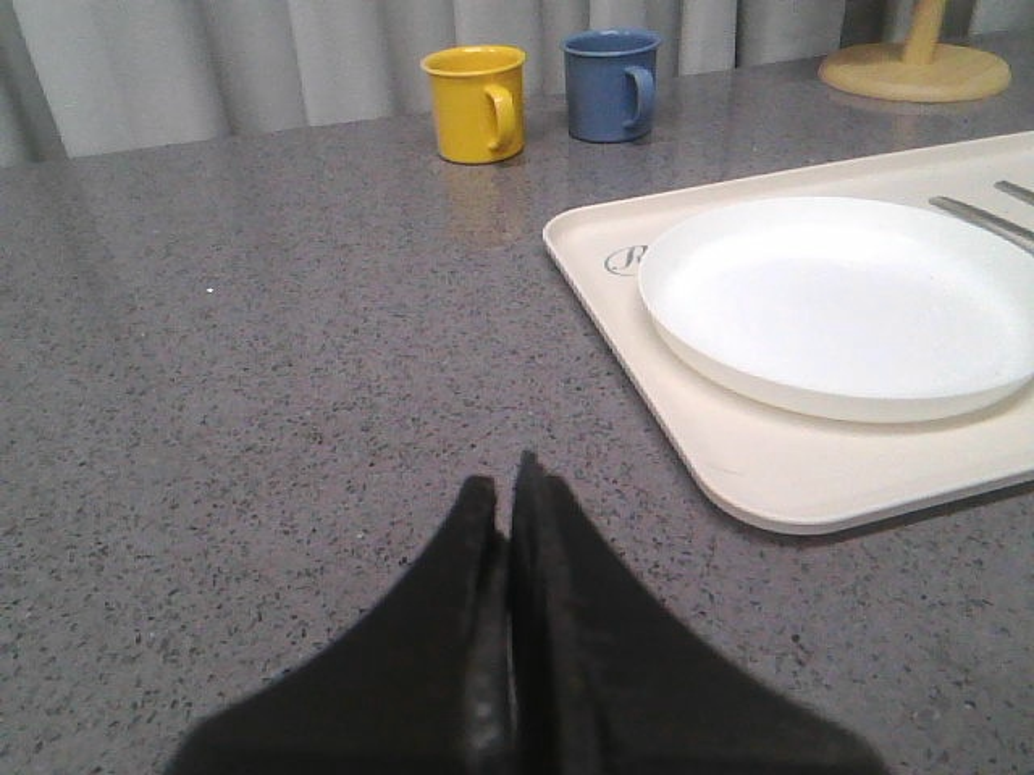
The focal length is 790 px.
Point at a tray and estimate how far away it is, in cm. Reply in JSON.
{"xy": [787, 472], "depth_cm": 29.6}
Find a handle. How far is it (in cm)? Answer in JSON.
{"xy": [501, 96], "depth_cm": 56.0}
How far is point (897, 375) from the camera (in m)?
0.338
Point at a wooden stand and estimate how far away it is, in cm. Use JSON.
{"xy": [921, 68], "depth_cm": 68.6}
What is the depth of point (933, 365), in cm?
34.1
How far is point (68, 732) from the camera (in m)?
0.230
